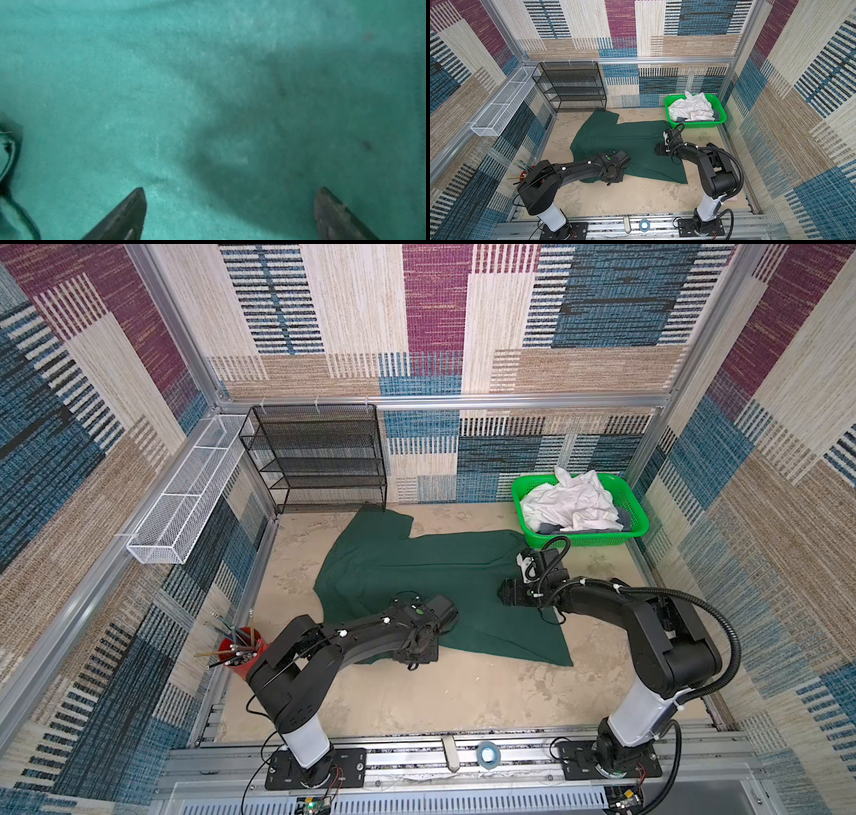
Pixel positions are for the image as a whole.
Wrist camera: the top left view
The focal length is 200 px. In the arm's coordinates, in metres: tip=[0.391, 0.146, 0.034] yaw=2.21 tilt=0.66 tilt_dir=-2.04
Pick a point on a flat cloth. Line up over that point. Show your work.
Flat cloth: at (196, 71)
Spot straight below the gripper: (238, 191)
Error right in the picture ~ -0.024 m
Error up in the picture ~ 0.065 m
Picture right, in the arm's axes = (cos(yaw), sin(yaw)) = (cos(2.21), sin(2.21)) = (-0.597, 0.803)
Picture up, in the arm's axes = (-sin(yaw), cos(yaw)) = (-0.803, -0.597)
Move = error right * picture right + error up * picture up = -0.024 * (-0.597, 0.803) + 0.065 * (-0.803, -0.597) = (-0.038, -0.058) m
New position = tip + move = (0.391, 0.146) + (-0.038, -0.058) = (0.353, 0.088) m
Length of the move = sqrt((-0.038)**2 + (-0.058)**2) = 0.069 m
Lined up before moving (within 0.02 m)? 0.069 >= 0.02, so no
